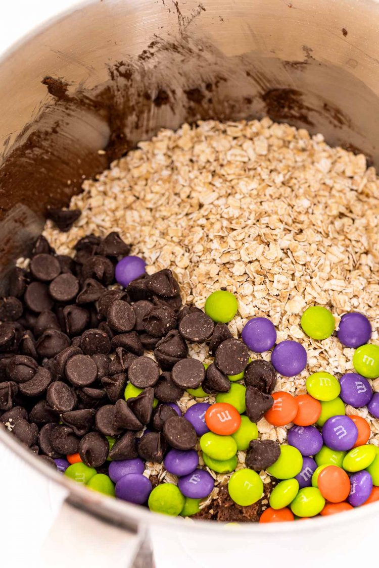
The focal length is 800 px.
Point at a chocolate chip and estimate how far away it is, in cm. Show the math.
Position in the image: (232, 357)
Opposite edges: (228, 374), (236, 339)
Size in pixels = √((236 - 228)² + (374 - 339)²) = 36 px
Actual size ≈ 1.3 cm
Depth = focal length · actual size / size in pixels = 800 · 1.3 / 36 = 28.9 cm
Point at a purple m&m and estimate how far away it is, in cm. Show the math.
Position in the image: (289, 358)
Opposite edges: (281, 341), (296, 374)
Size in pixels = √((296 - 281)² + (374 - 341)²) = 36 px
Actual size ≈ 1.4 cm
Depth = focal length · actual size / size in pixels = 800 · 1.4 / 36 = 31.1 cm
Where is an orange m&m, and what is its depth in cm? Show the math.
Position in the image: (223, 418)
Opposite edges: (205, 412), (240, 425)
Size in pixels = √((240 - 205)² + (425 - 412)²) = 37 px
Actual size ≈ 1.3 cm
Depth = focal length · actual size / size in pixels = 800 · 1.3 / 37 = 28.1 cm
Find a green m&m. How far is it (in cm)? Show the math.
Position in the image: (245, 486)
Opposite edges: (245, 468), (245, 506)
Size in pixels = 506 - 468 = 38 px
Actual size ≈ 1.3 cm
Depth = focal length · actual size / size in pixels = 800 · 1.3 / 38 = 27.4 cm
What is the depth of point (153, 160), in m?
0.35
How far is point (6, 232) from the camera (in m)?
0.33
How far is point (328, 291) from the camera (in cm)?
31.1
